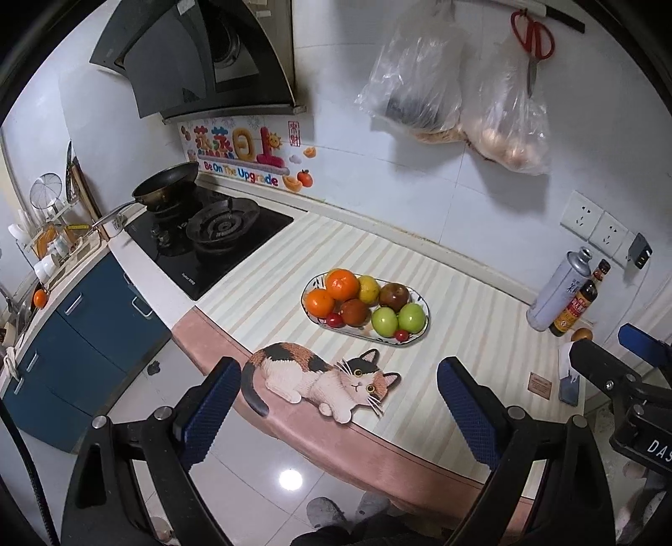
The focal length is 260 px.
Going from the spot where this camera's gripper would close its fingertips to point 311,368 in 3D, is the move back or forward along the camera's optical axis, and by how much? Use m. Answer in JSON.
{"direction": "forward", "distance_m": 0.351}

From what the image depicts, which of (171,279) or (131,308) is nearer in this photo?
(171,279)

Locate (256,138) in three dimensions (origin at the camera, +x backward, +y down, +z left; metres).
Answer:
(-0.745, -0.499, 0.275)

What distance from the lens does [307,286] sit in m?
0.58

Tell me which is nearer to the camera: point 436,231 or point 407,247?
point 436,231

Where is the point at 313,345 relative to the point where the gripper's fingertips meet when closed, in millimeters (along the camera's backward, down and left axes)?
(-385, 87, 49)

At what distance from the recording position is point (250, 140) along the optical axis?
76.4 cm

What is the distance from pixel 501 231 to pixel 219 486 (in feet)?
4.79

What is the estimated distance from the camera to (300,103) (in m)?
0.57

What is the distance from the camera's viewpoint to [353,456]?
0.37m

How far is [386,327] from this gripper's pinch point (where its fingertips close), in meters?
0.37

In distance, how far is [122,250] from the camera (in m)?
0.74

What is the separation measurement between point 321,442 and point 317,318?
9.88 inches

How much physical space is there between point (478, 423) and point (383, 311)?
0.43 meters

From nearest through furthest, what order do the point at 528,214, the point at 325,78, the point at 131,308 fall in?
the point at 528,214, the point at 325,78, the point at 131,308

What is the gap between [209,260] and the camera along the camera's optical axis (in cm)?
68.3

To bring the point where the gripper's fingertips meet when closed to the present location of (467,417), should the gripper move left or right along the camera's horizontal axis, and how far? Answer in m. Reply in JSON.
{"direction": "right", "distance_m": 0.050}

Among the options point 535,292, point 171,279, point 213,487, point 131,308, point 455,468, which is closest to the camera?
point 455,468

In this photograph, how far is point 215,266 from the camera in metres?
0.66

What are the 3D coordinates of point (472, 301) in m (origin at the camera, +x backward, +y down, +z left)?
(-0.589, 0.040, -0.340)

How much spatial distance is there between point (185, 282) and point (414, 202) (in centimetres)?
64.9

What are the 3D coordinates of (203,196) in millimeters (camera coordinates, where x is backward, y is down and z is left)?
(-952, -381, 577)

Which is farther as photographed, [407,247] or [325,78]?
[407,247]

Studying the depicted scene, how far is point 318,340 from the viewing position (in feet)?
1.72

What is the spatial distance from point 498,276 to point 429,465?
495 millimetres

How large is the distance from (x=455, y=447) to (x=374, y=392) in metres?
0.19

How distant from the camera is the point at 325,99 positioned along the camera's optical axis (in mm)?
534
